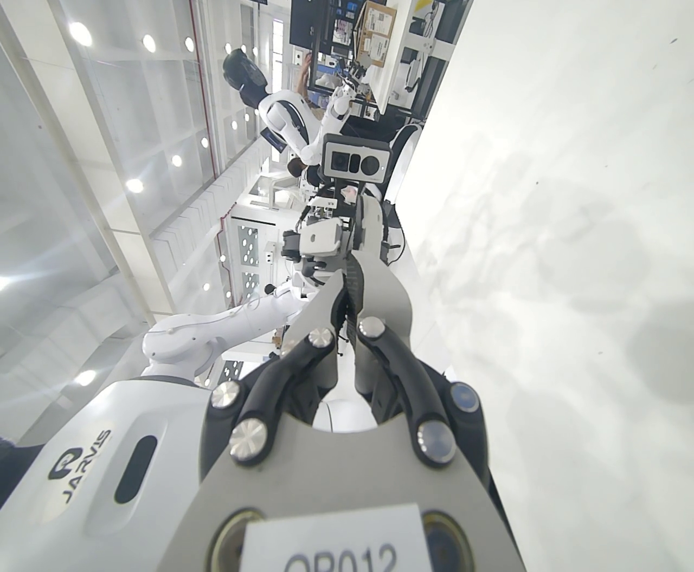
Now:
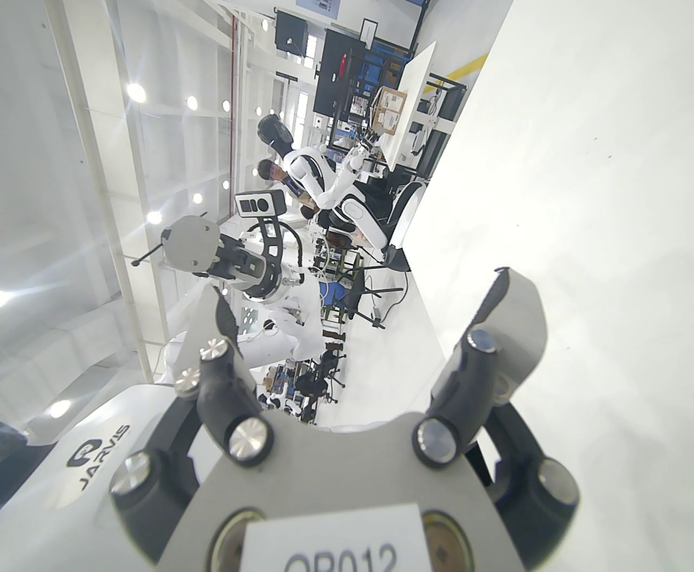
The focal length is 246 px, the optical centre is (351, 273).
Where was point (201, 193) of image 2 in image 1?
[180, 154]
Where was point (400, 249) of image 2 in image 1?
[394, 205]
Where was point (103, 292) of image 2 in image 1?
[100, 268]
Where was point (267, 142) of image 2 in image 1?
[237, 87]
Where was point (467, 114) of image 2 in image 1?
[468, 28]
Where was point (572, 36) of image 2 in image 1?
out of view
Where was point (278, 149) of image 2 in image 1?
[250, 94]
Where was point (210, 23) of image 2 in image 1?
out of view
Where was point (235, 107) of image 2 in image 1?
[200, 45]
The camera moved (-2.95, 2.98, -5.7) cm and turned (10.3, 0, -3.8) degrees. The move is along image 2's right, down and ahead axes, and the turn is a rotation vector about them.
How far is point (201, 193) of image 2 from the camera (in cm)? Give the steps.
Same point in image 1: (180, 154)
Lens distortion: small
Corrected for the turn = (180, 154) rotated by (-10.3, 0, 3.8) degrees = (198, 195)
Parallax in x = 198 - 201 = -3 px, too small to triangulate
Depth ≈ 491.1 cm
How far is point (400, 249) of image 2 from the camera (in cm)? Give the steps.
Same point in image 1: (394, 205)
Lens distortion: small
Corrected for the turn = (394, 205) rotated by (-10.3, 0, 3.8) degrees = (395, 254)
Parallax in x = 395 - 400 = -5 px, too small to triangulate
Depth ≈ 190.4 cm
